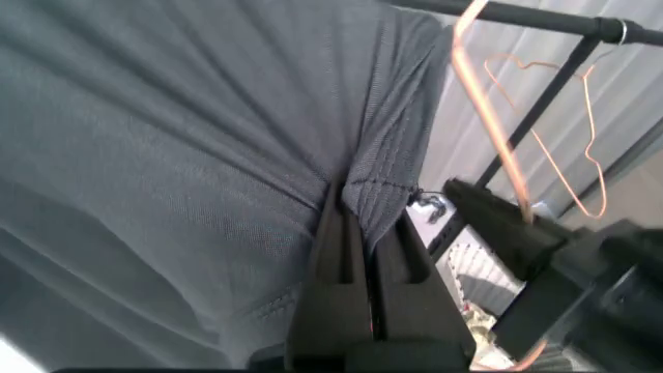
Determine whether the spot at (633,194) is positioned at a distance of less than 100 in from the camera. Yes
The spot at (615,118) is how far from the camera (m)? 1.429
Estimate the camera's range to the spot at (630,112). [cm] 140.3
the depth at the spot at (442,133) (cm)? 137.4
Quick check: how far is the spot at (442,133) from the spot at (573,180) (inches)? 33.8
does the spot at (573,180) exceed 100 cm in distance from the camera Yes
